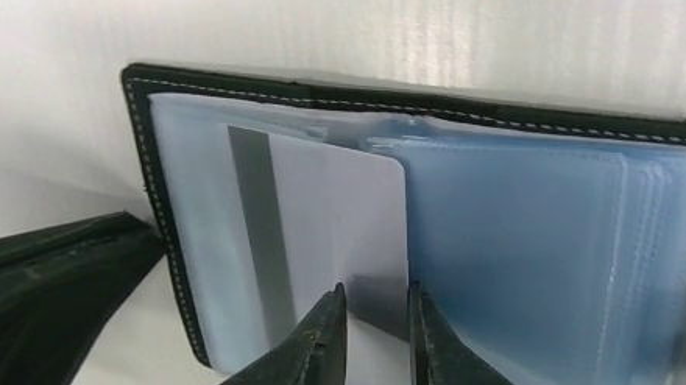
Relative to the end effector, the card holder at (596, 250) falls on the right.
